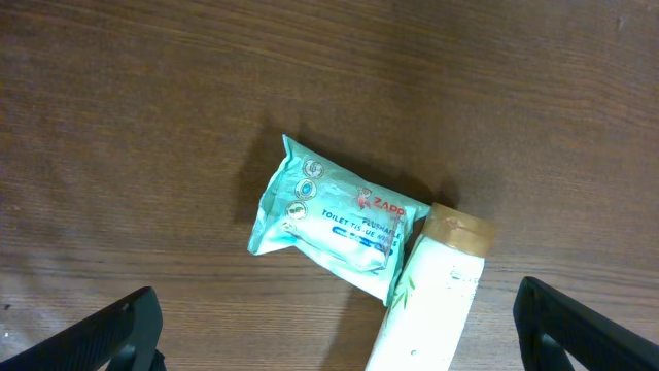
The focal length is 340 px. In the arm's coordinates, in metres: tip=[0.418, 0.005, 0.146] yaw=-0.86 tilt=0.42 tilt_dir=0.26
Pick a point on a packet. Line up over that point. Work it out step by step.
Packet: at (331, 214)
Going straight down, the gripper lands at: (291, 224)
Offset right in the image ≈ 0.026 m
Offset up in the image ≈ 0.005 m
Image right, in the arm's axes = (cos(yaw), sin(yaw)) = (cos(-0.86), sin(-0.86)) = (0.652, -0.758)
Image up, in the arm's axes = (-sin(yaw), cos(yaw)) = (0.758, 0.652)
Move = offset right × image right + offset up × image up = 0.026 × (0.652, -0.758) + 0.005 × (0.758, 0.652) = (0.021, -0.016) m
Goal = tip + move = (0.418, 0.005) + (0.021, -0.016) = (0.439, -0.011) m
Length of the move = √(0.021² + (-0.016)²) = 0.026 m
Already lined up (within 0.02 m)? 0.026 ≥ 0.02, so no
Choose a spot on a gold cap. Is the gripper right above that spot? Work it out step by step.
Gold cap: at (467, 233)
Going straight down, the gripper lands at: (291, 224)
Offset right in the image ≈ 0.121 m
Offset up in the image ≈ -0.008 m
Image right, in the arm's axes = (cos(yaw), sin(yaw)) = (cos(-0.86), sin(-0.86)) = (0.652, -0.758)
Image up, in the arm's axes = (-sin(yaw), cos(yaw)) = (0.758, 0.652)
Move = offset right × image right + offset up × image up = 0.121 × (0.652, -0.758) + (-0.008) × (0.758, 0.652) = (0.073, -0.097) m
Goal = tip + move = (0.418, 0.005) + (0.073, -0.097) = (0.491, -0.092) m
Length of the move = √(0.073² + (-0.097)²) = 0.121 m
Lined up (within 0.02 m)? 0.121 ≥ 0.02, so no
